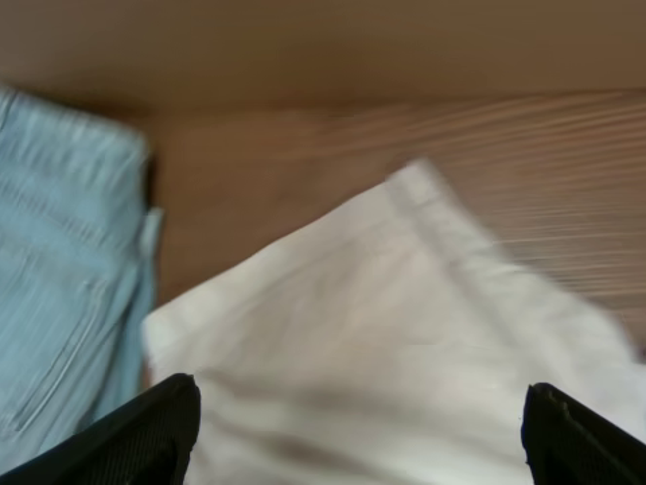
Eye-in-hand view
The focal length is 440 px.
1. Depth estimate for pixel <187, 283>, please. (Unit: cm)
approx. 34.6 centimetres
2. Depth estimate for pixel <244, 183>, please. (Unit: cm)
approx. 35.7 centimetres
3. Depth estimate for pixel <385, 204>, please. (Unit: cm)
approx. 33.8 centimetres
